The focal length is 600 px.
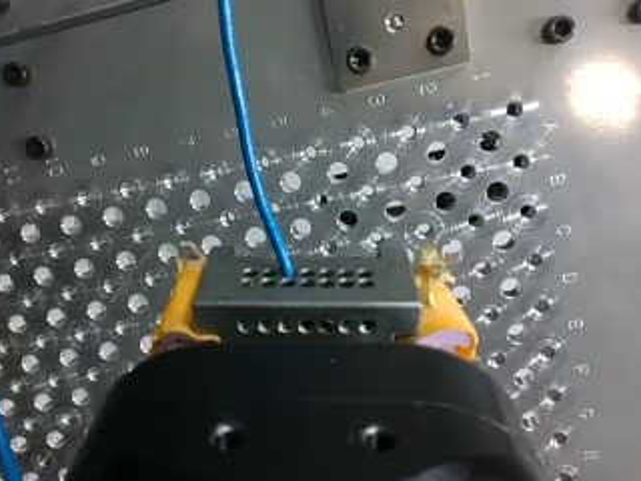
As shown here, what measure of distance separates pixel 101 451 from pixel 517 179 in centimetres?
20.4

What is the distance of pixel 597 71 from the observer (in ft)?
0.746

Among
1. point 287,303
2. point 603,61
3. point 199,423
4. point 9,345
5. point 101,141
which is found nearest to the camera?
point 199,423

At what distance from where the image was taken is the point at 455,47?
22.5 centimetres

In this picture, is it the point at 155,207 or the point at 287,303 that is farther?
the point at 155,207

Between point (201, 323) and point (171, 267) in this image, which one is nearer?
point (201, 323)

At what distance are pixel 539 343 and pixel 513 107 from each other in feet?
0.320

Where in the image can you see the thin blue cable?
(247,151)

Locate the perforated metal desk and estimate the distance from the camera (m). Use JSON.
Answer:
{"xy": [33, 291], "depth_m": 0.272}

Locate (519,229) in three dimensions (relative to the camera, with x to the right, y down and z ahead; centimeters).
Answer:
(8.0, -0.4, 24.3)

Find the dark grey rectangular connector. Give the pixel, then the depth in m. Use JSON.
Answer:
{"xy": [303, 291], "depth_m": 0.115}

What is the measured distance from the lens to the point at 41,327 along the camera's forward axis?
10.86 inches

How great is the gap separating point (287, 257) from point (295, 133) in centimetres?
12.9

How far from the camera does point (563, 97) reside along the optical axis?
0.231m

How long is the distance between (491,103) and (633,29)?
0.055 meters

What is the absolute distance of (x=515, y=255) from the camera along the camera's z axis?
0.805 feet

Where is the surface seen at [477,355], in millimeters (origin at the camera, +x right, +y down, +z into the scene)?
(67, 49, 256)

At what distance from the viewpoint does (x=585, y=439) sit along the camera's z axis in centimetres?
25.9

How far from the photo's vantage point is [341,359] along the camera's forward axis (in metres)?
0.085

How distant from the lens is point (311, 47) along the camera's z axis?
236mm
